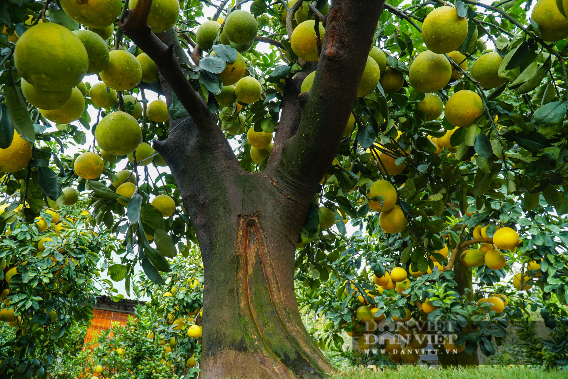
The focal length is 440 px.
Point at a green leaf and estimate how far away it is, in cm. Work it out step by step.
Location: (18, 112)
Endpoints: (7, 84), (30, 141)
Size in the image = sqrt((30 - 7)^2 + (141 - 84)^2) = 61 px
Physical size ≈ 12.7 cm
Depth = focal length * physical size / size in the image = 440 * 12.7 / 61 = 91.6 cm
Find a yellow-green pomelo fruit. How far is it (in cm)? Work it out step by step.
Location: (50, 57)
Endpoints: (17, 42), (85, 73)
Size in the image = sqrt((85 - 17)^2 + (73 - 42)^2) = 75 px
Physical size ≈ 14.4 cm
Depth = focal length * physical size / size in the image = 440 * 14.4 / 75 = 84.5 cm
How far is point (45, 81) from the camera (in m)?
0.870
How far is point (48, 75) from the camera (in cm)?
86.2
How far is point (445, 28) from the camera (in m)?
1.237
